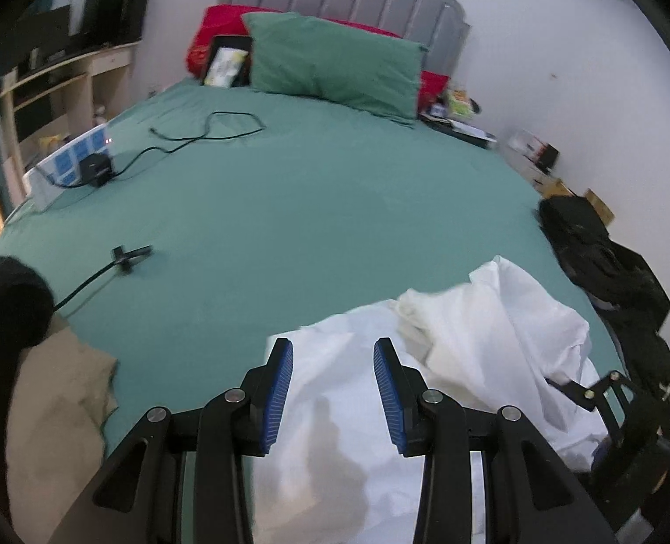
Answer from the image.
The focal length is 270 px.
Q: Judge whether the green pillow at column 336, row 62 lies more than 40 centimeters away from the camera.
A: Yes
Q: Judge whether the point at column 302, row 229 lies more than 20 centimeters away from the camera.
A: Yes
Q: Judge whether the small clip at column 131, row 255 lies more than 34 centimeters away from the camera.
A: No
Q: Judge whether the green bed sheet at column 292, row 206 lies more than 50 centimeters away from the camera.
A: No
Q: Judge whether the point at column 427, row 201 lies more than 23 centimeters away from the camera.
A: Yes
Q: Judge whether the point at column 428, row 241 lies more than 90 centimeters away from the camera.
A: No
